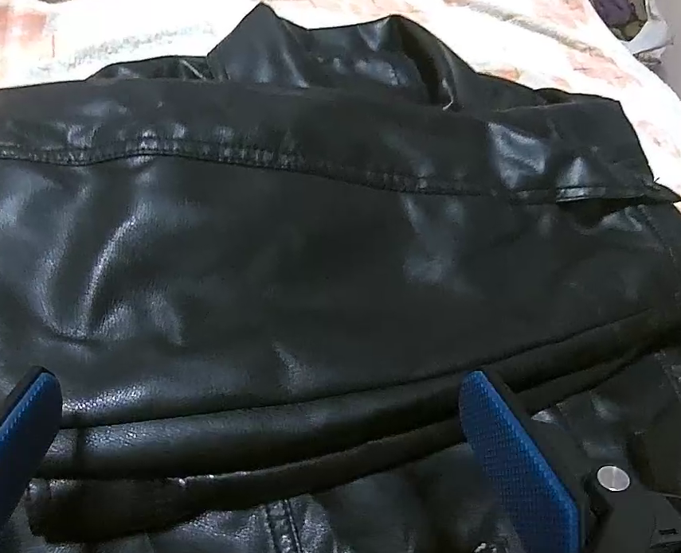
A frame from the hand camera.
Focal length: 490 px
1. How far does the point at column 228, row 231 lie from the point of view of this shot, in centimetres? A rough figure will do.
17 cm
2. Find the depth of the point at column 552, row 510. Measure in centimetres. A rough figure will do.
7 cm
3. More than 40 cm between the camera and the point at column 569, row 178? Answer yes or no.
no
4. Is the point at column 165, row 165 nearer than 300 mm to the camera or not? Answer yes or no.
yes
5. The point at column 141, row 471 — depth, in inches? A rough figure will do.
5 in
